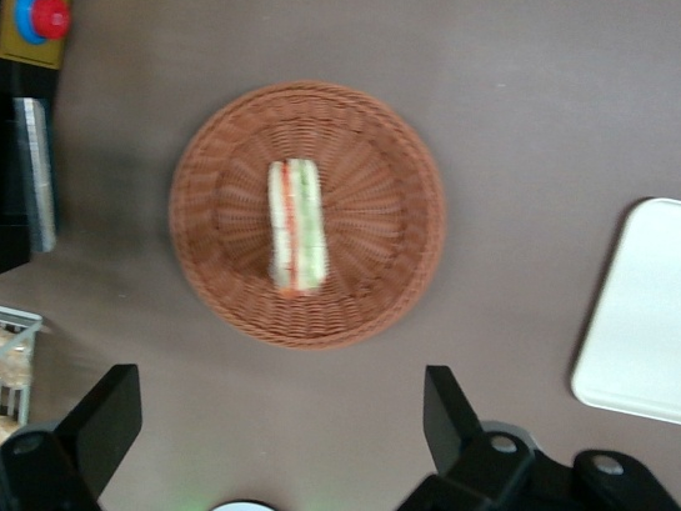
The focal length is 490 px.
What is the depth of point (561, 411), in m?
0.603
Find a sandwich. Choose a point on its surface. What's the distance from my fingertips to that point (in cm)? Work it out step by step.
Where the fingertips would meet: pixel (286, 373), depth: about 16.3 cm
Sandwich: pixel (296, 225), depth: about 48.9 cm
Forward = object depth - fingertip depth = 48.9 - 16.3 = 32.6 cm
Right of the fingertips: about -1.3 cm
Down from the fingertips: about -4.5 cm
Distance = sqrt(forward^2 + right^2 + down^2) = sqrt(32.6^2 + (-1.3)^2 + (-4.5)^2) = 32.9 cm
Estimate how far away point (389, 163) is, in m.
0.538
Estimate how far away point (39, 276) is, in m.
0.607
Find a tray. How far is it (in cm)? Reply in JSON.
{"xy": [655, 311], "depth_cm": 56.5}
